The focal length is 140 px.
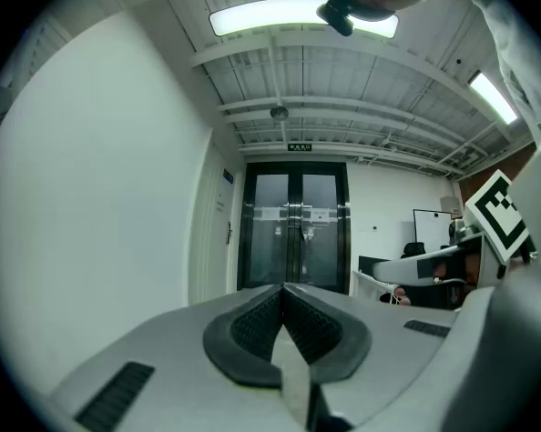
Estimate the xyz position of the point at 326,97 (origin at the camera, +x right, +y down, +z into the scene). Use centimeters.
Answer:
(59.8, -132.2, 117.7)

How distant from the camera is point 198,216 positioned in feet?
4.399

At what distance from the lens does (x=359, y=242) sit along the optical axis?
1.976 m

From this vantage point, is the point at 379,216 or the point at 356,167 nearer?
the point at 379,216

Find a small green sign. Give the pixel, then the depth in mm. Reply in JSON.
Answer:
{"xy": [299, 148], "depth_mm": 1727}

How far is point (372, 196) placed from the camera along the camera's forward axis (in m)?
2.069

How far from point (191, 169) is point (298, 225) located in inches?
69.43

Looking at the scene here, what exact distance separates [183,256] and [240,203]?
1.412m

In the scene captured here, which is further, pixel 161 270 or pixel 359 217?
pixel 359 217

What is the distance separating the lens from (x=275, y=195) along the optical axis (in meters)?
2.490

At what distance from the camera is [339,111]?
1335 mm

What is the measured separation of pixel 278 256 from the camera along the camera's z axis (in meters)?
2.274

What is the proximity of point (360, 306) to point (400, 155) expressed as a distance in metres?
2.909

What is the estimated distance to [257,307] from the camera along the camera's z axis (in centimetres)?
7.3

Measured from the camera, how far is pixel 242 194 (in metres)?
2.429

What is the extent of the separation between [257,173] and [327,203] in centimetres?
144.7

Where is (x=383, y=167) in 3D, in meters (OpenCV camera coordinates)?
(2.195, -0.963, 2.116)

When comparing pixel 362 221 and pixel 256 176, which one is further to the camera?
pixel 256 176
